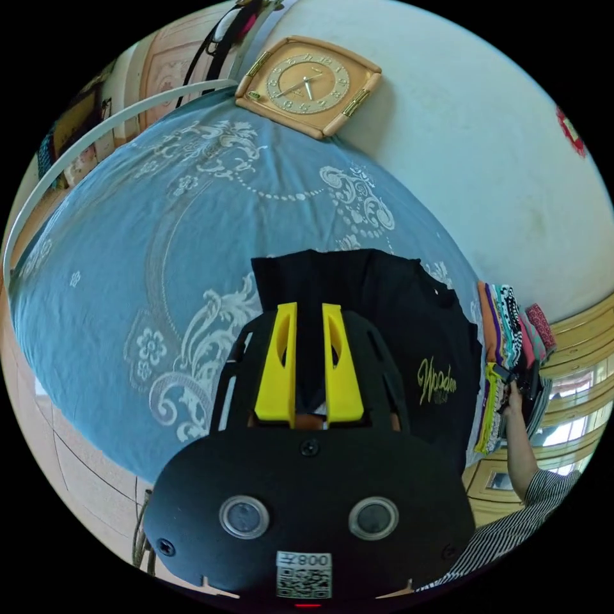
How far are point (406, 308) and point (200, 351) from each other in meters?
0.51

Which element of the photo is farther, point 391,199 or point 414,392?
point 391,199

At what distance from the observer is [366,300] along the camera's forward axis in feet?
1.37

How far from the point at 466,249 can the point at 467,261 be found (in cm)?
10.8

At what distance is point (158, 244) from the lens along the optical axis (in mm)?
248

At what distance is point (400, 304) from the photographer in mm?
467

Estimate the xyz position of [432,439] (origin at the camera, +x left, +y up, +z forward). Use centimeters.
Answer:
(-39.9, -41.8, 41.1)

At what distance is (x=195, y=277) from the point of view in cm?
26.9

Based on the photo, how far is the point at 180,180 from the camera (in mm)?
284

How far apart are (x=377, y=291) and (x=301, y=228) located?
24.5 cm

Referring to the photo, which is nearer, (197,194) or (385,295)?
(197,194)

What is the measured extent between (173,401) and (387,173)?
1.17 meters

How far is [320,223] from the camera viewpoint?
0.42 metres

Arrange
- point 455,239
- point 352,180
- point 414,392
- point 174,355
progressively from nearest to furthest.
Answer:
point 174,355
point 414,392
point 352,180
point 455,239

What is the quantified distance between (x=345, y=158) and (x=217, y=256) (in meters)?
0.69

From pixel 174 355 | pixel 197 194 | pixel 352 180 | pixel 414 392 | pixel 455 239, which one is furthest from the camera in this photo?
pixel 455 239

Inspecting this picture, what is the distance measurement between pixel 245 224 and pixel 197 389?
322 mm

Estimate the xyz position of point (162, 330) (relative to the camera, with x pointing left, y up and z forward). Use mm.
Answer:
(232, -31, 226)

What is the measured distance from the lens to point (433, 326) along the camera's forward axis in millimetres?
521

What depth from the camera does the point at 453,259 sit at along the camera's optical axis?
80.2 cm

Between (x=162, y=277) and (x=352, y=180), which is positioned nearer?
(x=162, y=277)

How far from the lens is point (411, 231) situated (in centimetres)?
63.0

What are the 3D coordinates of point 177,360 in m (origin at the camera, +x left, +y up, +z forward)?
(0.205, -0.076, 0.227)
